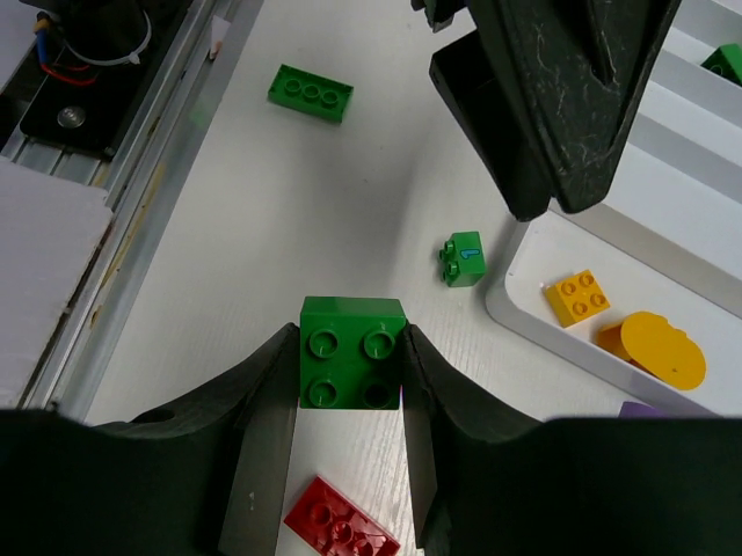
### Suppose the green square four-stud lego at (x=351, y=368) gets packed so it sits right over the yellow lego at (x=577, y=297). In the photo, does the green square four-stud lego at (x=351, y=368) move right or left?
Right.

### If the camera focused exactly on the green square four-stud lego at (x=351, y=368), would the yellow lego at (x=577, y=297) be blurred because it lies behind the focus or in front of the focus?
Behind the focus.

